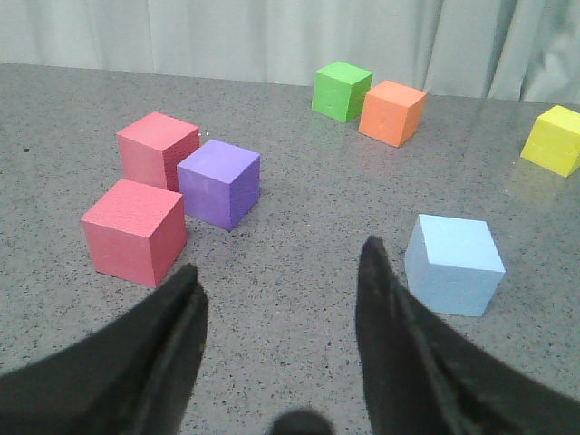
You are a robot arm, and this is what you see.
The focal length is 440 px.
Seen from the camera, the point at (199, 203) lies at a depth of 442 millimeters.
Seen from the camera, the point at (263, 319) lies at a depth of 366 millimeters.
Seen from the camera, the point at (158, 256) lies at a depth of 372 millimeters.
Seen from the camera, the point at (425, 162) lies at a depth of 573 millimeters.
Seen from the camera, the point at (330, 352) lies at a depth of 346 millimeters.
Seen from the camera, the point at (140, 33) lies at a depth of 701 millimeters.
Straight-line distance, the point at (158, 256) to the point at (263, 319): 102 millimeters.
